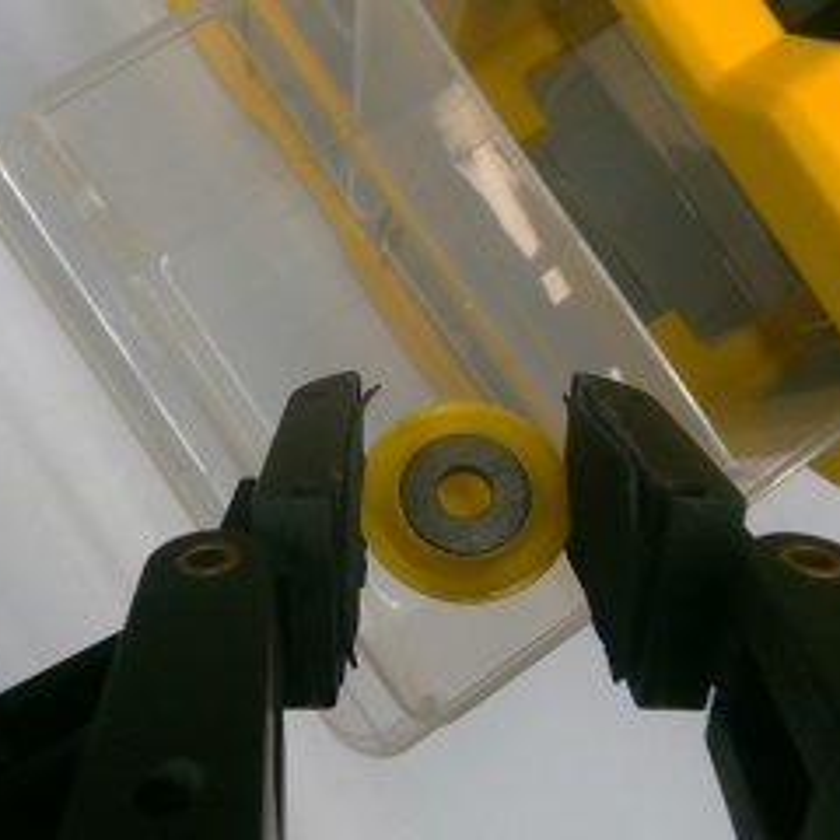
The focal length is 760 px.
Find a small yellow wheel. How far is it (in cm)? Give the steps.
Location: (463, 509)
Edge pixels: (465, 404), (465, 600)
Apparent span = 600 - 404 = 196 px
True span ≈ 2.4 cm
Distance = focal length · true span / apparent span = 760 · 2.4 / 196 = 9.3 cm
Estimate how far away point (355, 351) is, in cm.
41.7
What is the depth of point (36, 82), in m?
0.408
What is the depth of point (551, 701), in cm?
41.2
